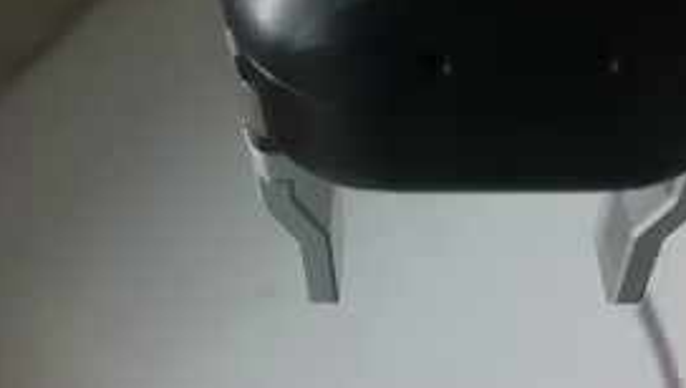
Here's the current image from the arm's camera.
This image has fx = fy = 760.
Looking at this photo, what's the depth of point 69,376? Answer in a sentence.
Point 69,376 sits 1.42 metres from the camera.
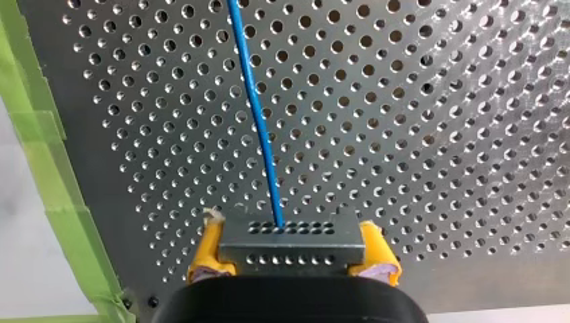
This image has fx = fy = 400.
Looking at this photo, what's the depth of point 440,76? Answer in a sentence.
Point 440,76 sits 0.29 metres from the camera.
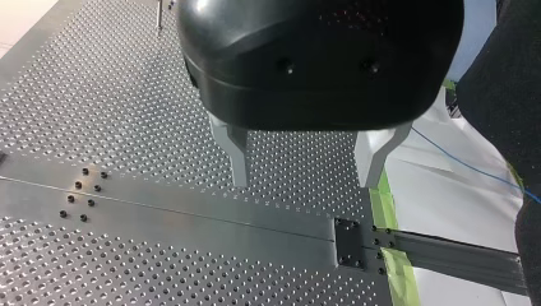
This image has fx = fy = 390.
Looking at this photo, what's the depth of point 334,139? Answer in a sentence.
Point 334,139 sits 0.89 metres from the camera.
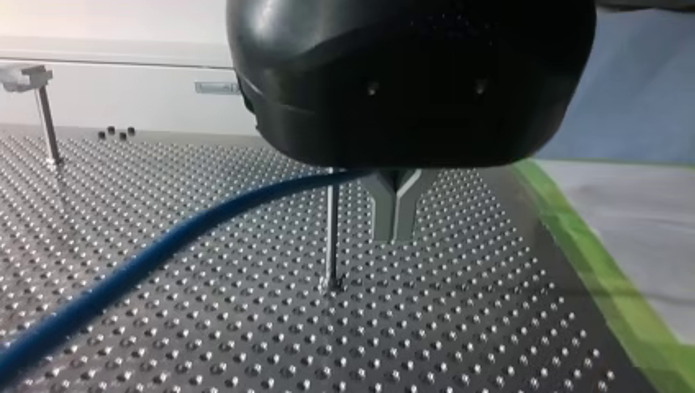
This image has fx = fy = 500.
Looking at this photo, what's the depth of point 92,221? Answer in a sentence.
Point 92,221 sits 0.45 metres from the camera.
